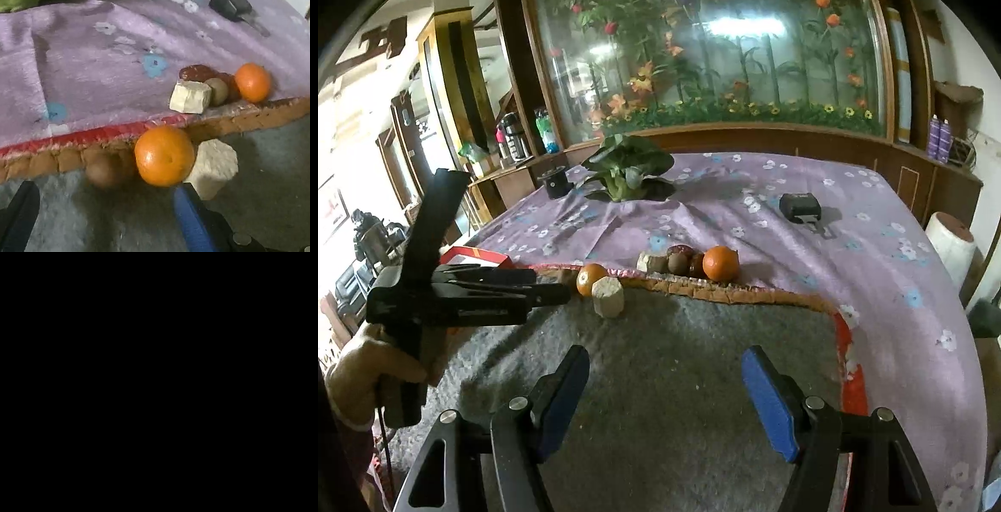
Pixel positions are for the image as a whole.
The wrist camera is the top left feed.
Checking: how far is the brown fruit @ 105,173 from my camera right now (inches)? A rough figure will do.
5 in or so.
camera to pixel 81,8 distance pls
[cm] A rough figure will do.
That's 24 cm.
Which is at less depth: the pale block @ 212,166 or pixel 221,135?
That's the pale block @ 212,166.
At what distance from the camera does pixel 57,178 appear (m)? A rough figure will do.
It's roughly 0.14 m from the lens.
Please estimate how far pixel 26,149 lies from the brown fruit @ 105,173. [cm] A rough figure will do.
About 5 cm, straight-line.
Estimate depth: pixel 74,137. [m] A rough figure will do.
Around 0.15 m.
